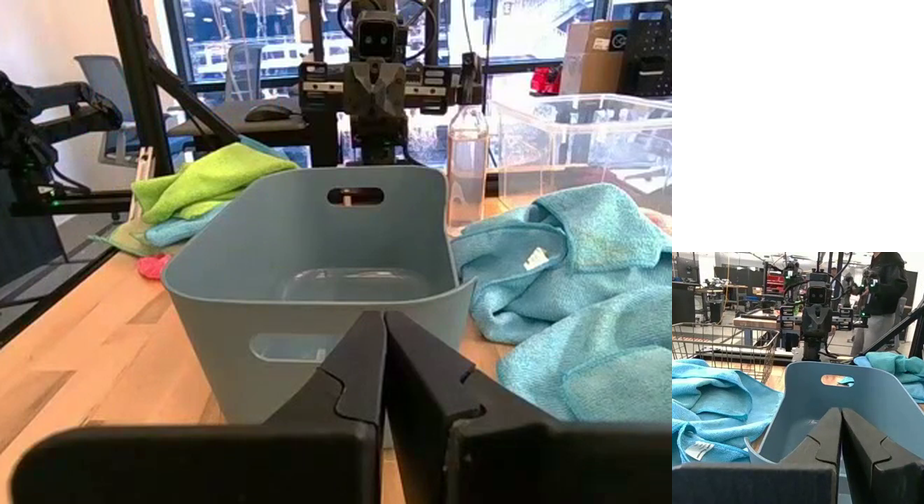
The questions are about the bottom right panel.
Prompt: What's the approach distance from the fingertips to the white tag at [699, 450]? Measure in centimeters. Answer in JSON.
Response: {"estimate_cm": 13.3}

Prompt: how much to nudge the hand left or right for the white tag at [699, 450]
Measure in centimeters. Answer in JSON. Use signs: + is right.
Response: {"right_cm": -16.0}

